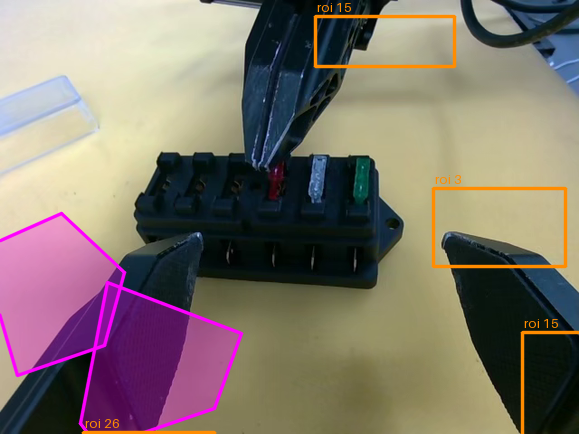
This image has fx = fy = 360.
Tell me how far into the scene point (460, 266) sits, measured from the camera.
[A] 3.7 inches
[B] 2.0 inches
[A] 3.7 inches
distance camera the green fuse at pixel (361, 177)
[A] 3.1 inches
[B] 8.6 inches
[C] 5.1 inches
[C] 5.1 inches
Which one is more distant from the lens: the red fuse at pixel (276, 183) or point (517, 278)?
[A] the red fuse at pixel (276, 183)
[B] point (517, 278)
[A] the red fuse at pixel (276, 183)
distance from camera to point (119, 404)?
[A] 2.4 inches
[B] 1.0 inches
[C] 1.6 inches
[A] 2.4 inches
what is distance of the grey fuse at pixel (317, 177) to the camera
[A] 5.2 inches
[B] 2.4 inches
[A] 5.2 inches
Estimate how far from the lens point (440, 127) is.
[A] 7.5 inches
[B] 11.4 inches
[A] 7.5 inches
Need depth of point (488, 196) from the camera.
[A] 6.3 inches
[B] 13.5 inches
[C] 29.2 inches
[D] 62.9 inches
[A] 6.3 inches
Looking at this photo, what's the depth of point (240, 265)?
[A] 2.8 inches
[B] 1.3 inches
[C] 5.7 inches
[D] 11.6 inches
[C] 5.7 inches
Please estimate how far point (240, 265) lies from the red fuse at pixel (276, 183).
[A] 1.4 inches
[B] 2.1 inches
[A] 1.4 inches
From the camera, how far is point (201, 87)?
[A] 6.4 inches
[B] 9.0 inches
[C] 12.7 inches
[B] 9.0 inches
